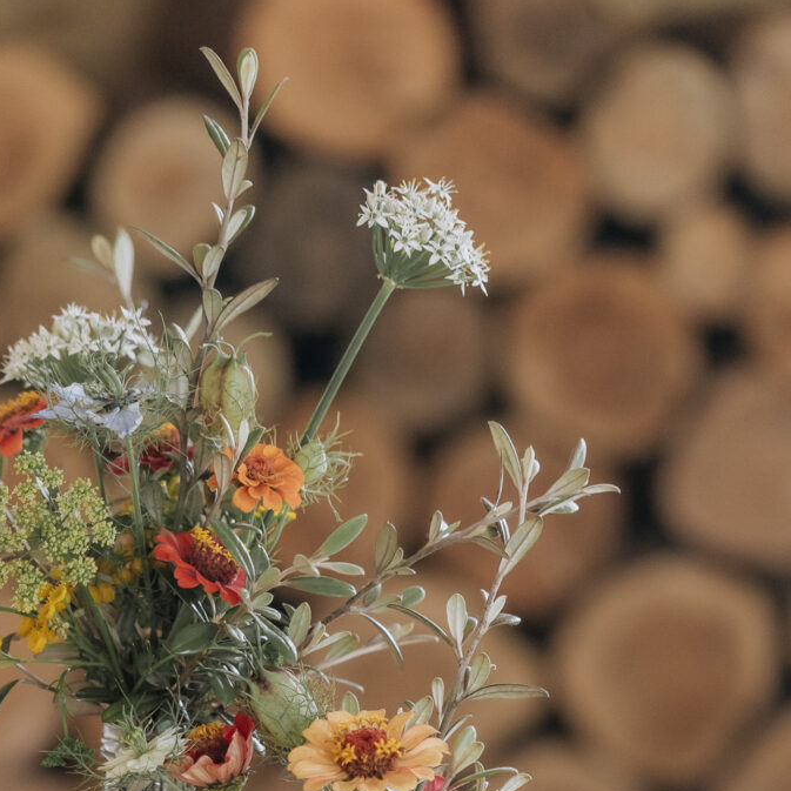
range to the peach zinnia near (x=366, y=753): 105.8 cm
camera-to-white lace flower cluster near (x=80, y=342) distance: 111.9 cm
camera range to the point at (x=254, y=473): 108.8 cm
